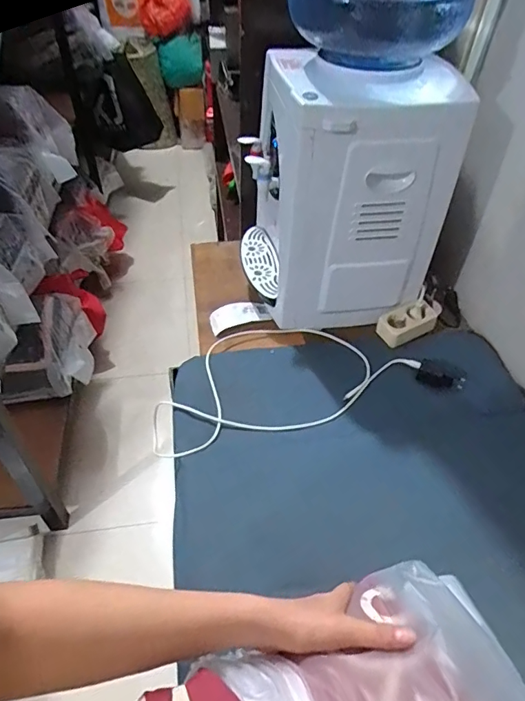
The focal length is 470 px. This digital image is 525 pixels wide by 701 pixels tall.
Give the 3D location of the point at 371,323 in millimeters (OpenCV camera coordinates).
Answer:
(218, -54, 930)

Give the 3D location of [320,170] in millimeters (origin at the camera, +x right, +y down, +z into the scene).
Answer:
(87, -270, 698)

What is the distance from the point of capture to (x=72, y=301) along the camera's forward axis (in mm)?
1637

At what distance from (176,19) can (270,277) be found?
218.4cm

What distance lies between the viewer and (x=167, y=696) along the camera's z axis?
354 millimetres

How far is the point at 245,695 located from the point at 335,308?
654 millimetres

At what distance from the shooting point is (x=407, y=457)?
2.255 ft

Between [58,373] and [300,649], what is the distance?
1232 millimetres

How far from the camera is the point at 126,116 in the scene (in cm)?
247.1

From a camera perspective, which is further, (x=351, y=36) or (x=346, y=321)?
(x=346, y=321)

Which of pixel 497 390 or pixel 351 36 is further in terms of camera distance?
pixel 497 390

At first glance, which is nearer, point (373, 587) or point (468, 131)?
point (373, 587)

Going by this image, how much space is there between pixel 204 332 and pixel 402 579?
600 mm

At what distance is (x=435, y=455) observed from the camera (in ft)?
2.236

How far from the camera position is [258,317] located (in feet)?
3.131

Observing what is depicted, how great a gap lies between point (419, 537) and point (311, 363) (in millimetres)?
344

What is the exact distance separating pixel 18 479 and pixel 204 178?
5.925ft

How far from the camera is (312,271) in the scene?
82.8cm

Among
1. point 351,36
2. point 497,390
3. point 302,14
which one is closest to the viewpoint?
point 351,36

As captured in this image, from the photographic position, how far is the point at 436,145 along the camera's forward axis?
27.04 inches

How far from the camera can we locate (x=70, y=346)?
1585 millimetres

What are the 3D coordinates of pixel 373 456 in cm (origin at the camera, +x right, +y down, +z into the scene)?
(16.5, 15.7, 68.9)

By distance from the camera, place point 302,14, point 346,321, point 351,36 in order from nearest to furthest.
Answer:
point 351,36
point 302,14
point 346,321
